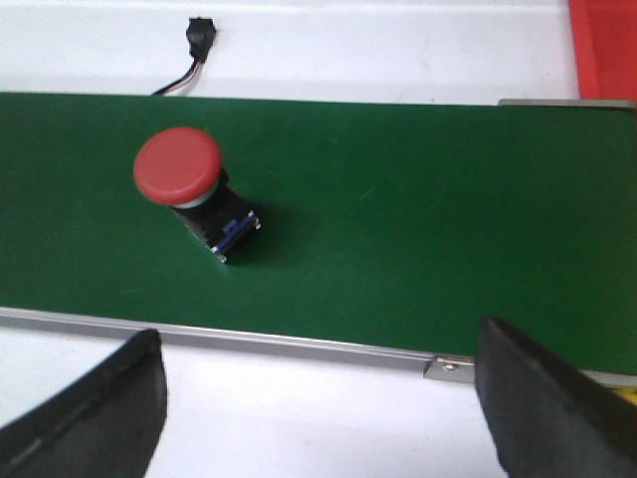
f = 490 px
Question: Suppose you drive the end effector forward by 4.1 cm. Would you still come up short of the red button? Answer yes or no.
Answer: Yes.

Question: How much reach is still needed along the approach axis to get level with the small black plug? Answer in centimeters. Roughly is fine. Use a full sentence.
Answer: Along the gripper's pointing direction, the small black plug lies ahead of the fingertips by 35 cm.

Question: How far across, left or right, is the small black plug from the jaws? Answer in centimeters. Roughly is fine. Use a full sentence.
Answer: The horizontal offset in the image from the tool tip to the small black plug is 10 cm left.

